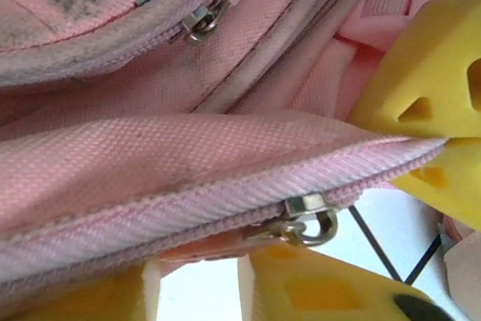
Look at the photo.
### Distance of the zip slider located at (306, 208) from the gripper fingertips?
0.039 m.

### Does the bag located at (52, 18) appear on the left or right relative to the tool tip?
Left.

### From this vantage point, how far off is the bag located at (52, 18)?
0.069 m.

### In the gripper frame, how far must I translate up or down so I'm aligned with the bag located at (52, 18)?
0.054 m up.

